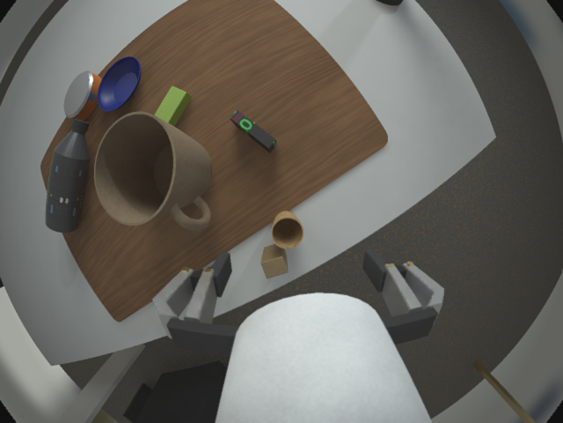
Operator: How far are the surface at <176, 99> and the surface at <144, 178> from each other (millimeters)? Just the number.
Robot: 105
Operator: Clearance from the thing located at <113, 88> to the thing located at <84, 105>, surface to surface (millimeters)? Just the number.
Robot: 11
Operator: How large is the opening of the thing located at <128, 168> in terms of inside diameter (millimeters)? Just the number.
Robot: 91
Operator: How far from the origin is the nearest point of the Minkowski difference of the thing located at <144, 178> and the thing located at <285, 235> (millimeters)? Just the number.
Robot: 61
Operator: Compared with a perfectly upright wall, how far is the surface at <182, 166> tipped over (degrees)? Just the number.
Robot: 2
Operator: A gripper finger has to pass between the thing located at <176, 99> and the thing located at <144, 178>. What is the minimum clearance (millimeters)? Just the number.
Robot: 10
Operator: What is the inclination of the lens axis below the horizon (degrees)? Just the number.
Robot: 82
